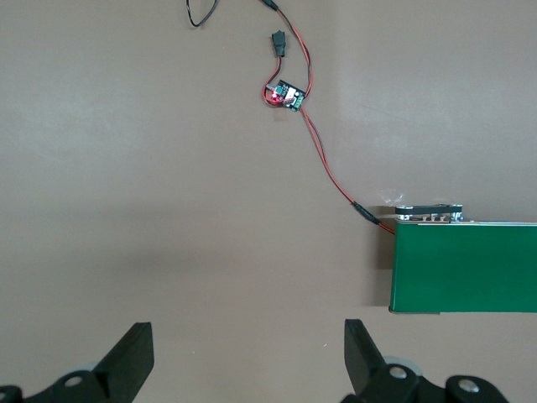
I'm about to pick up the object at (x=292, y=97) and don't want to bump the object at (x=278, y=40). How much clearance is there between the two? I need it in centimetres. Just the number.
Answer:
3.6
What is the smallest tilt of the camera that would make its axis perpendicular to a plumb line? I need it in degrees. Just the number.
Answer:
82
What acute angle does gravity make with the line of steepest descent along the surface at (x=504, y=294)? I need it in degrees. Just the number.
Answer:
89
